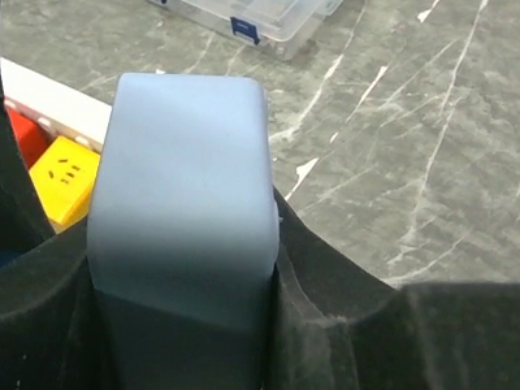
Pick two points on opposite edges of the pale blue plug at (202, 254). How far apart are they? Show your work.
Real size ≈ 3.0 cm
Opposite edges: (87, 254), (277, 254)
Size in the image = 277 - 87 = 190 px
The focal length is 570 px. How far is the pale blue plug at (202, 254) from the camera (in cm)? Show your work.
Depth = focal length × real size / size in the image = 570 × 3.0 / 190 = 9.0 cm
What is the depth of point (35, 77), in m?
0.459
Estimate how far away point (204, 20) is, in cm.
55.2
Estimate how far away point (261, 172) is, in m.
0.099
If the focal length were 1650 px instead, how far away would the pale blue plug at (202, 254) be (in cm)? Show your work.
Depth = focal length × real size / size in the image = 1650 × 3.0 / 190 = 26.1 cm
